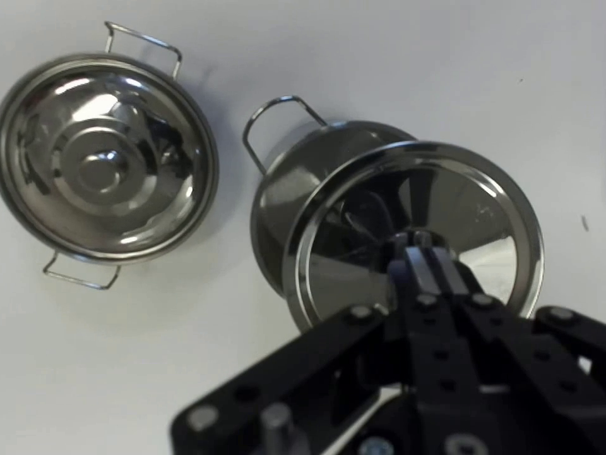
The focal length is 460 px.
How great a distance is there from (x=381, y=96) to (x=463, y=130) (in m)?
0.054

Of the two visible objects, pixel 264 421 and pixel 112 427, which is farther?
pixel 112 427

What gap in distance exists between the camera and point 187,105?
0.747 ft

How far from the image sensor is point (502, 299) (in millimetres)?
185

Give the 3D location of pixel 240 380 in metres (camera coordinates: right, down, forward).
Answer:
(-0.013, 0.032, 0.097)

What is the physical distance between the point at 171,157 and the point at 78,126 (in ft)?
0.136

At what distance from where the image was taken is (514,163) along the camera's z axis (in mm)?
278

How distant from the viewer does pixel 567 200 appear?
0.288m

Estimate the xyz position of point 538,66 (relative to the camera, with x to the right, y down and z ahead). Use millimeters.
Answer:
(138, -94, 262)

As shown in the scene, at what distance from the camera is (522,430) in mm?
83

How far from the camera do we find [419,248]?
16.4 centimetres

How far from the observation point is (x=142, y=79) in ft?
0.723

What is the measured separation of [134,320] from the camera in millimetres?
294

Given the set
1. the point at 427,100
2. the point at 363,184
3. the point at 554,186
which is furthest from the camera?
the point at 554,186

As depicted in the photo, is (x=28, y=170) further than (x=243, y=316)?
No

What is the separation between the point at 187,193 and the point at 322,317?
9.7cm

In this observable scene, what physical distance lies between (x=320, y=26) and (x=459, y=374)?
0.211 m

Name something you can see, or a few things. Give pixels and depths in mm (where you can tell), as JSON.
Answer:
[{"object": "small round steel lid", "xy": [403, 202], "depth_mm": 180}, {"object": "wire handle", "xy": [283, 100]}]
